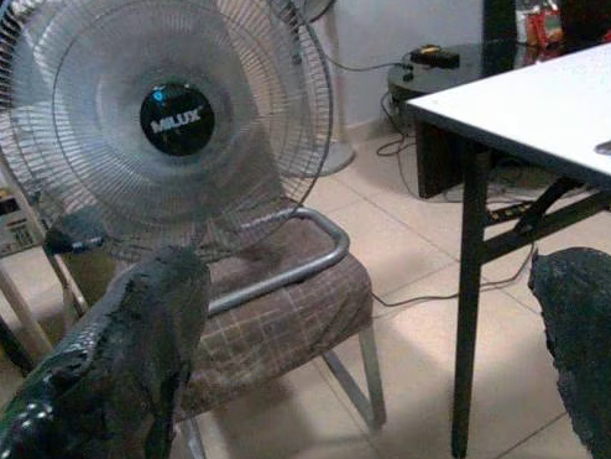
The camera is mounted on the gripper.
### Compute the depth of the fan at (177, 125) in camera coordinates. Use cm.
about 63.1cm

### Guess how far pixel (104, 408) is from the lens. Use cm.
about 6.5cm

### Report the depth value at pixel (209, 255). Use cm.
about 75.9cm

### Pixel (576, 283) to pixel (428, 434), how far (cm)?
about 94.6cm

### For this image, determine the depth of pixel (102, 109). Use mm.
about 638mm

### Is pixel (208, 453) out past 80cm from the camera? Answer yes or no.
yes

